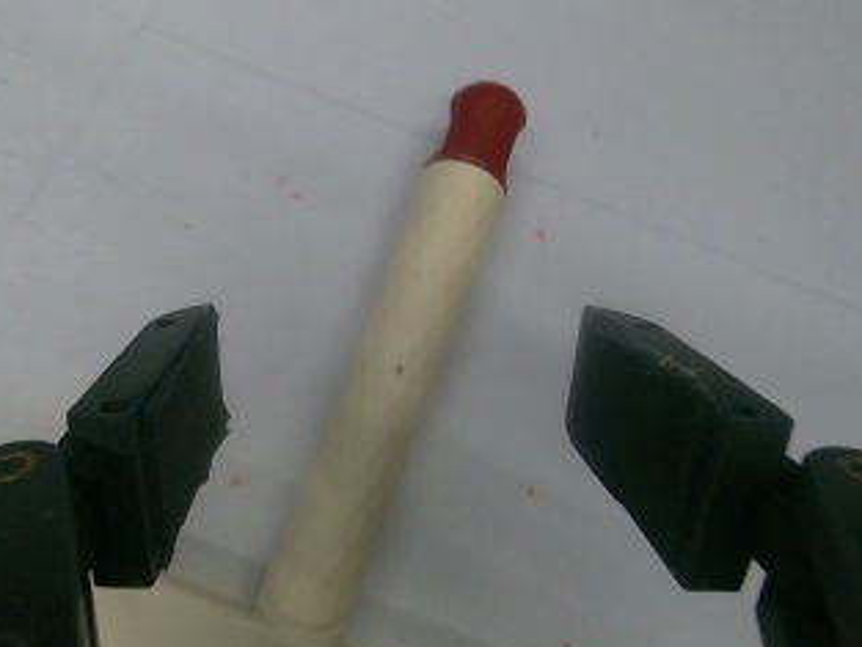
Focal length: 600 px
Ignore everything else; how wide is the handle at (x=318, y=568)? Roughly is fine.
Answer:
2 cm
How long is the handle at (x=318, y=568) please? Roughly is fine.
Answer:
16 cm
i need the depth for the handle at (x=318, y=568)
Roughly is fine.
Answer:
14 cm
